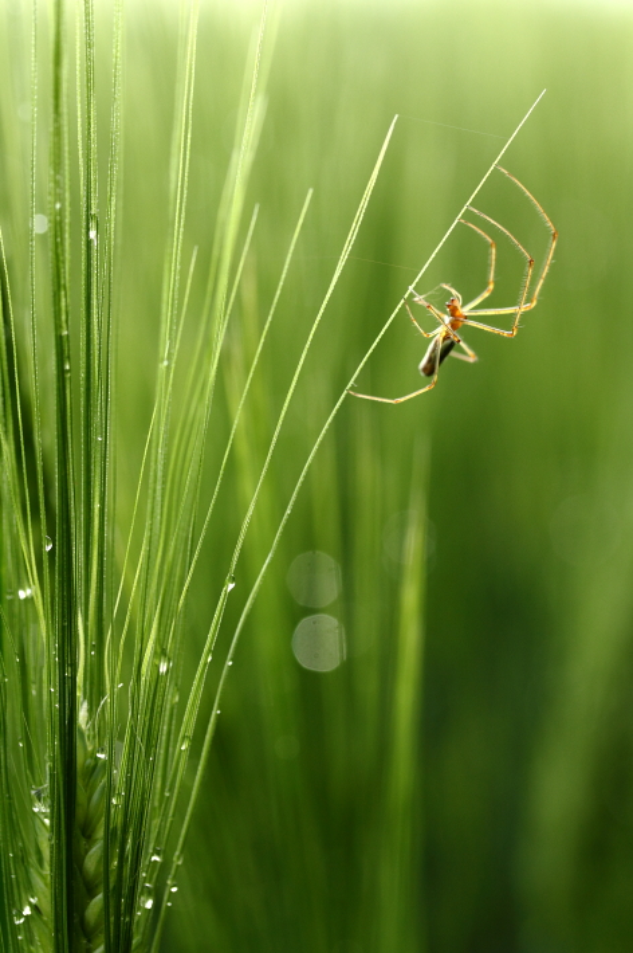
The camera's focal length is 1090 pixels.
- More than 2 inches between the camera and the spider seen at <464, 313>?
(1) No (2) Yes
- (2)
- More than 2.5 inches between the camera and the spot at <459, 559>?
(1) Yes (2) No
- (1)
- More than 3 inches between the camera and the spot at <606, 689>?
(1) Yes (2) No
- (1)
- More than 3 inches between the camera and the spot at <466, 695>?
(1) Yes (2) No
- (1)
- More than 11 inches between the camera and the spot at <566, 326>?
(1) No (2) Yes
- (1)
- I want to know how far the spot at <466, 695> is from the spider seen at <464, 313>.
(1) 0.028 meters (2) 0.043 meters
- (2)
